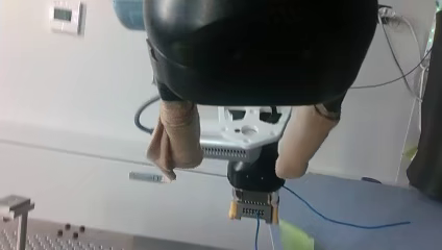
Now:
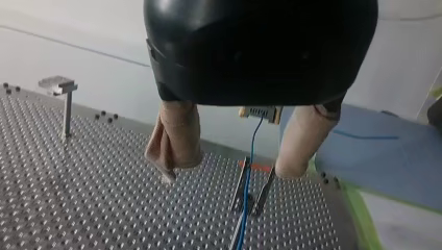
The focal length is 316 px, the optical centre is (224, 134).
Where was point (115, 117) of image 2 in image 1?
[81, 230]
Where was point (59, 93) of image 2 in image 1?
[11, 217]
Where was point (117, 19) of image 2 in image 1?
[81, 117]
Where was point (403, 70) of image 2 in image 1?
[373, 136]
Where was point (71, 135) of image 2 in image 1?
out of view
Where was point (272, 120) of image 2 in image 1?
[270, 219]
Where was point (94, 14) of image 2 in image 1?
[57, 114]
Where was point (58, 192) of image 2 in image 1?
out of view
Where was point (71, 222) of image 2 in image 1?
out of view
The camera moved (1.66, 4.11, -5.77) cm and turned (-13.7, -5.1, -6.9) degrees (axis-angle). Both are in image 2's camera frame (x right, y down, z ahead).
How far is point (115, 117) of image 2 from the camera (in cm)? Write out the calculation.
In image 1: (81, 230)
Lens distortion: small
Corrected for the turn = (81, 230) rotated by (13.7, 5.1, 6.9) degrees = (113, 135)
Disparity in y = 135 - 117 = 18 px
Pixels from centre = 135 - 134 = 1 px
Depth = (focal length * move down - pixels from centre * move ahead) / disparity = (316 * 4.11 - 1 * (-5.77)) / 18 = (1298.76 - (-5.77)) / 18 = 1304.53 / 18 = 72.5 cm
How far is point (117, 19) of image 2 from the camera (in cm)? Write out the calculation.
In image 1: (81, 117)
Lens distortion: small
Corrected for the turn = (81, 117) rotated by (13.7, 5.1, 6.9) degrees = (115, 25)
Disparity in y = 25 - 19 = 6 px, too small to triangulate
Estimated depth ≈ 127.8 cm
